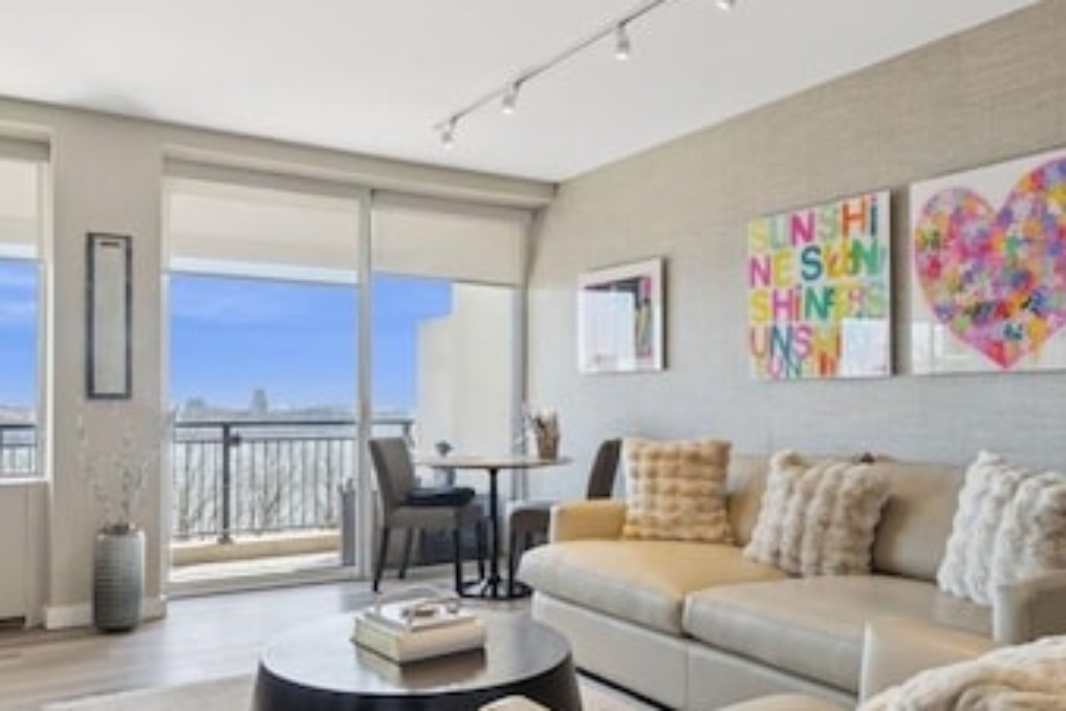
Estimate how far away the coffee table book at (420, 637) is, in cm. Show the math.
Edge pixels: (351, 638), (487, 638)
Actual size ≈ 39.3 cm
Apparent size = 487 − 351 = 136 px
Focal length ≈ 900 px
Distance = focal length × actual size ÷ apparent size = 900 × 39.3 ÷ 136 = 260.1 cm
